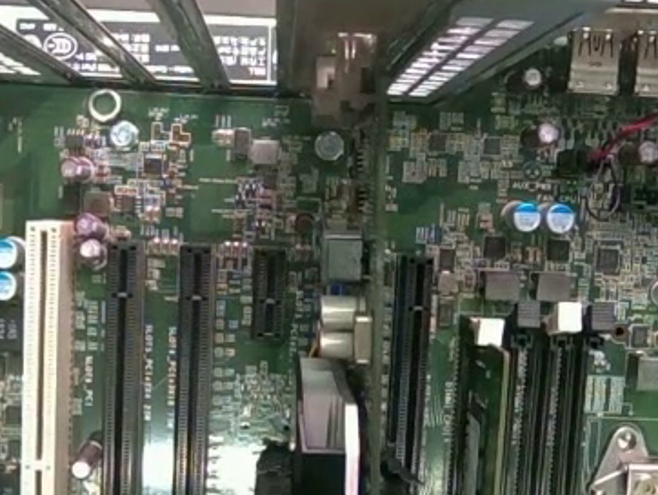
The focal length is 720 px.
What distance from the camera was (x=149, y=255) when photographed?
0.20 metres

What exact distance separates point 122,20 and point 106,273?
9.1cm

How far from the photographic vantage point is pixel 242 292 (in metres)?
0.21

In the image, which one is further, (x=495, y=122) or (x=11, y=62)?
(x=495, y=122)

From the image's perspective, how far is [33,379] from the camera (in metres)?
0.19

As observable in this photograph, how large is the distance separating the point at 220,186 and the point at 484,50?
93 millimetres

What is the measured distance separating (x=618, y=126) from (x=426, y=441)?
0.351ft

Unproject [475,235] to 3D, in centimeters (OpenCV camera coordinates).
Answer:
(4.2, -0.3, 21.0)

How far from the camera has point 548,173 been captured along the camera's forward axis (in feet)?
0.69

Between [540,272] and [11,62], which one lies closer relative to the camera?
[11,62]

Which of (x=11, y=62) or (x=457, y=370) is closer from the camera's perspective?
(x=11, y=62)

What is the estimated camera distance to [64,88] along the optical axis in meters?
0.20

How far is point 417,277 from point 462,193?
0.092 feet

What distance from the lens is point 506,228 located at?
210 mm

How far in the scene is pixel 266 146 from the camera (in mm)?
204

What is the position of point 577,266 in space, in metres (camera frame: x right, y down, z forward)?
(0.072, 0.006, 0.212)

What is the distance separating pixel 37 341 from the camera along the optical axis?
0.19 metres

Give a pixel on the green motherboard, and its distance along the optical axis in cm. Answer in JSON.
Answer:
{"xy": [206, 190], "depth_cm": 20.3}
